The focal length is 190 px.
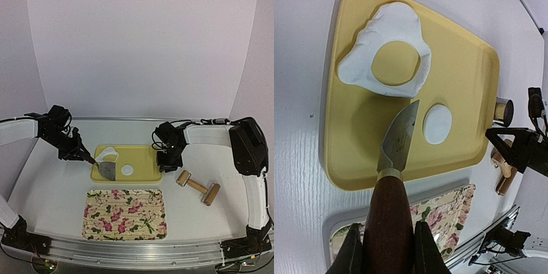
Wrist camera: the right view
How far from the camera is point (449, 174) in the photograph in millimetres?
325

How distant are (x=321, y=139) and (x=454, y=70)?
0.206 metres

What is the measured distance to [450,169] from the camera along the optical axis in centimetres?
31.4

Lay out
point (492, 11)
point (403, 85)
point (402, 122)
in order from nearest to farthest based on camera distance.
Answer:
point (402, 122), point (403, 85), point (492, 11)

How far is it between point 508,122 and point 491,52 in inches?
5.60

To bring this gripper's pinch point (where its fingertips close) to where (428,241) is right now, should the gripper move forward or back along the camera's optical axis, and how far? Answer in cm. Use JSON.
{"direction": "back", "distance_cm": 2.3}

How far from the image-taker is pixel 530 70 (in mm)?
502

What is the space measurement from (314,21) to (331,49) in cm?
3.3

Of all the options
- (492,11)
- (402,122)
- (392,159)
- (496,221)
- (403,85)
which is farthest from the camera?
(496,221)

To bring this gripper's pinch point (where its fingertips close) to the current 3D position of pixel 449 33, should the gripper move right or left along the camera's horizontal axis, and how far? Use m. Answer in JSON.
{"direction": "right", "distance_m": 0.068}

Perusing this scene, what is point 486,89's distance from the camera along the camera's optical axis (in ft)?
1.116

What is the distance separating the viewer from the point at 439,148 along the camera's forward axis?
289 millimetres

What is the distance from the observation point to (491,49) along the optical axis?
31.8 cm

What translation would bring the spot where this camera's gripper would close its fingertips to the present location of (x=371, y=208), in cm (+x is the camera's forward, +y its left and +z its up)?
(0.3, 1.0, 1.2)

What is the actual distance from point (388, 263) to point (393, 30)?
0.656 ft

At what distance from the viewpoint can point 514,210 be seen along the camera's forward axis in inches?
28.16

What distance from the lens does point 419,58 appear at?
224 millimetres

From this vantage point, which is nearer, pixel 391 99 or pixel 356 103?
pixel 356 103

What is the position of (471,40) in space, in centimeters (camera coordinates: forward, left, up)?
(28.4, -10.3, 15.6)

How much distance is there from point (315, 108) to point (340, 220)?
0.451 feet

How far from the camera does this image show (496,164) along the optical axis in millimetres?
427

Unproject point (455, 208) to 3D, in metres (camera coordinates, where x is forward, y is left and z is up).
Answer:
(0.353, -0.088, -0.136)

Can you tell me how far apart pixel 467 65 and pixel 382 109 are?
16.8 cm

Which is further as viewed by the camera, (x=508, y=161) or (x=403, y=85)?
(x=508, y=161)

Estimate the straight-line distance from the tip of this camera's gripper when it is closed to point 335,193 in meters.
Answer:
0.129

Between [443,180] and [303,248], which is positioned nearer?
[303,248]

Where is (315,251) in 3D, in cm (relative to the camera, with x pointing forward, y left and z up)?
(19.8, 11.8, -14.9)
